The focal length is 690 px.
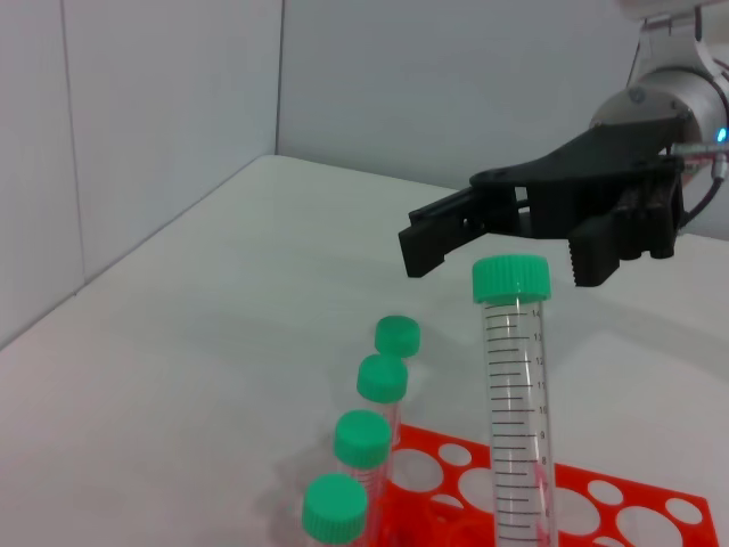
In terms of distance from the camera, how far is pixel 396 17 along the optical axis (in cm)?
75.6

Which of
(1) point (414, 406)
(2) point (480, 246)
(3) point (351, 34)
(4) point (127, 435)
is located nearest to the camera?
(4) point (127, 435)

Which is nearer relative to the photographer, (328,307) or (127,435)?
(127,435)

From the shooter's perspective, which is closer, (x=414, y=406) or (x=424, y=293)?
(x=414, y=406)

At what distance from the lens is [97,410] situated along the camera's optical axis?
415mm

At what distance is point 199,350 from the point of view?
0.479m

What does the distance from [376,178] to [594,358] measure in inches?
14.59

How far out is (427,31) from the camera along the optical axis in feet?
2.477

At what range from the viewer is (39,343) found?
0.465 m

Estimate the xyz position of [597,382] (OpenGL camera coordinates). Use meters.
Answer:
(0.173, -0.076, -0.503)

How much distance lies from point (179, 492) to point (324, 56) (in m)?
0.566

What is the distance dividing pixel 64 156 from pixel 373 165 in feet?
1.399

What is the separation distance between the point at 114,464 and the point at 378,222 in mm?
392

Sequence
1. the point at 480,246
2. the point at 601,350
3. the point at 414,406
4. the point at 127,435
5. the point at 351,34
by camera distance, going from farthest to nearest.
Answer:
1. the point at 351,34
2. the point at 480,246
3. the point at 601,350
4. the point at 414,406
5. the point at 127,435

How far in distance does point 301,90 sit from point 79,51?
382 mm

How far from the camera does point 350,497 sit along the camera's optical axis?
0.734 ft

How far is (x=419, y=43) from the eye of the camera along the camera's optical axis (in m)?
0.762

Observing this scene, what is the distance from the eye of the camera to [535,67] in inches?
29.22

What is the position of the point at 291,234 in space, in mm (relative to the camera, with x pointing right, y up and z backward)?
(-63, 40, -656)

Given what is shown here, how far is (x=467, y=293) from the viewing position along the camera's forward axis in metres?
0.598

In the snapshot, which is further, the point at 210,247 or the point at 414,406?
the point at 210,247

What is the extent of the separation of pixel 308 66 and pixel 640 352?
1.596 ft

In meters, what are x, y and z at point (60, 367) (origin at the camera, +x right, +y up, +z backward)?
(-0.189, -0.058, -0.446)
